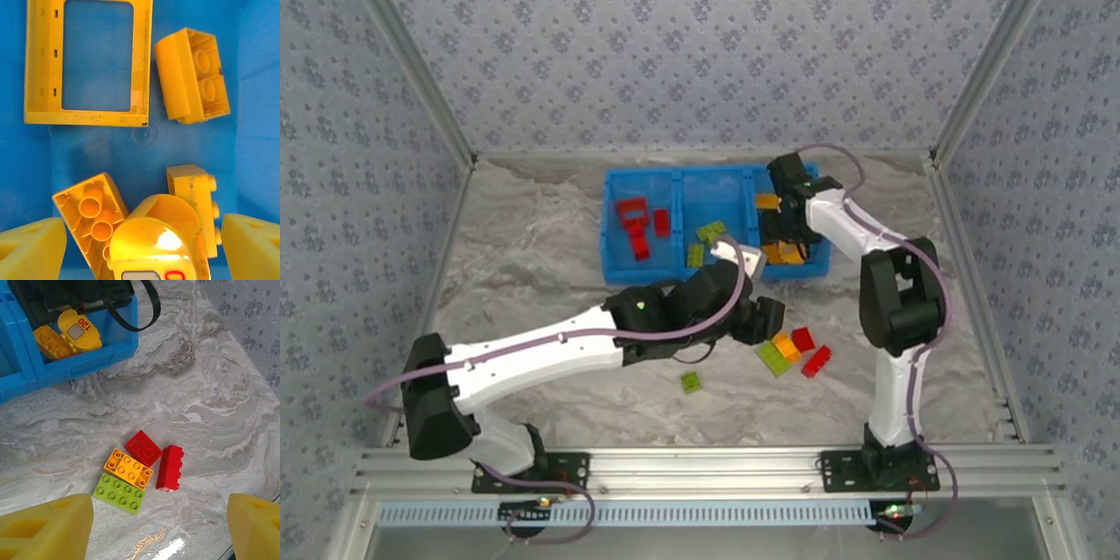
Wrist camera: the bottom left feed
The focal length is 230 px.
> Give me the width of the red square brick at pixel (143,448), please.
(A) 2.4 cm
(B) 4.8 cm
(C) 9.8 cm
B
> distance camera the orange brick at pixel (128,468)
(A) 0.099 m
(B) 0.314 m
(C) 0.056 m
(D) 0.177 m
B
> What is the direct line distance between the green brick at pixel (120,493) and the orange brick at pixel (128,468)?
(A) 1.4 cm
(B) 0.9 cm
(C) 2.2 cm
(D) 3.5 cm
D
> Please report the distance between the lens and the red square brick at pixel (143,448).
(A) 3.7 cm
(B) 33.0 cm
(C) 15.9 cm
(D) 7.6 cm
B
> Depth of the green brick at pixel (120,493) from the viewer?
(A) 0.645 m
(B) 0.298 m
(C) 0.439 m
B
